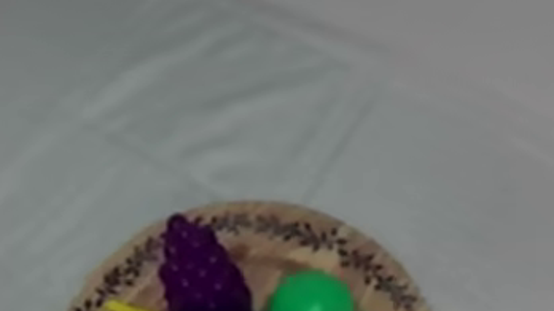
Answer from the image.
how far away is the spot at pixel [268, 83] from the spot at pixel [344, 24]
Answer in inches. Number only.
4.2
Depth to the spot at pixel [268, 83], please. Answer in inches. Number only.
23.4
Find the depth of the spot at pixel [457, 171]. Answer in inches. Number only.
21.2
Work out how far the spot at pixel [344, 24] is from the camera's viewpoint. Answer in inches. Number only.
24.5
What distance separates the spot at pixel [145, 263] from the camera? Answer in inches. Number only.
19.3
how far away is the spot at pixel [347, 126] from the camera in this shot
Answer in inches. Number only.
22.3
Say the depth of the spot at pixel [429, 243]. Answer in inches. Number only.
19.8
